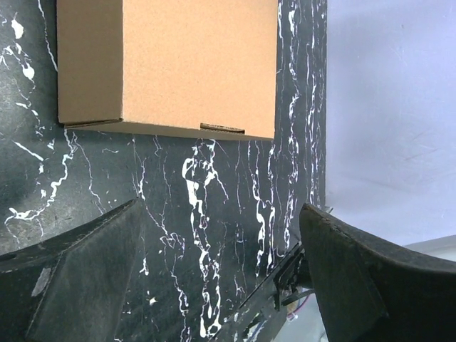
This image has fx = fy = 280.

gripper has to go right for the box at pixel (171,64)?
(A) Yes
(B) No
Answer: B
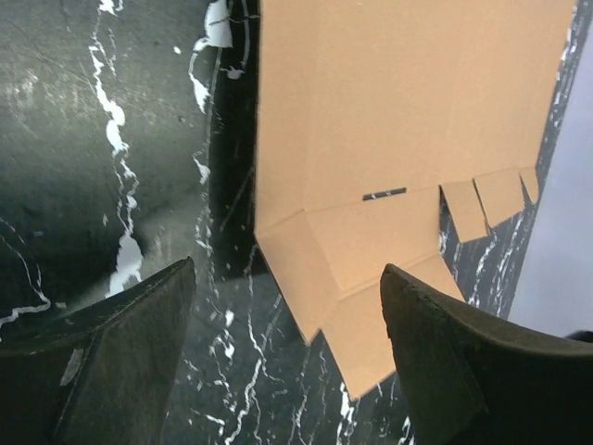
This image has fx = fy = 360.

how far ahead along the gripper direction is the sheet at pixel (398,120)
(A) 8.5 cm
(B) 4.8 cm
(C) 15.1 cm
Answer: C
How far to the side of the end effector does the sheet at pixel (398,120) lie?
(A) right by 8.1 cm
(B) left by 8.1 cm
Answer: A
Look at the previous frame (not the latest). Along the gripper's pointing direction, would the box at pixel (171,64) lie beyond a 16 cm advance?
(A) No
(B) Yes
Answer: A
